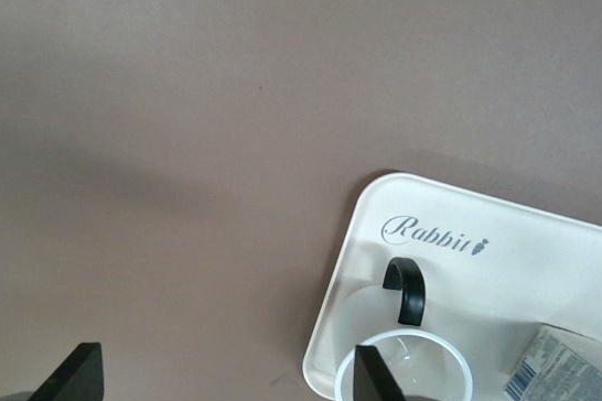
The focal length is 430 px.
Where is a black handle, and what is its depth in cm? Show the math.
Location: (404, 275)
Endpoints: (404, 258), (404, 324)
Apparent span = 324 - 258 = 66 px
Actual span ≈ 4.9 cm
Depth = focal length * actual span / apparent span = 430 * 4.9 / 66 = 31.9 cm
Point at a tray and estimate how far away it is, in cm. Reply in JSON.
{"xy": [509, 268], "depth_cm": 35.4}
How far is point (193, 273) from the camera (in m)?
0.39
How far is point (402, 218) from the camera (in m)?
0.35
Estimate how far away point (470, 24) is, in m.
0.31
